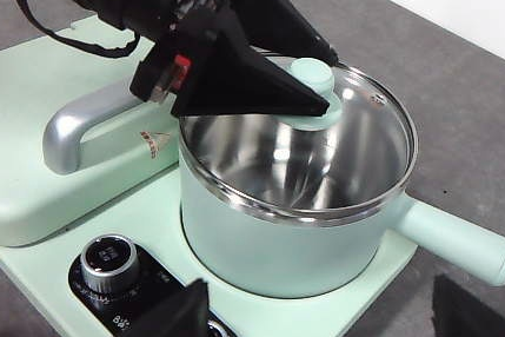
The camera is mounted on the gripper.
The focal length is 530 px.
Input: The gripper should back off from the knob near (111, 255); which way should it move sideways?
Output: right
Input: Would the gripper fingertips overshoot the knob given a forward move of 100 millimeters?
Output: No.
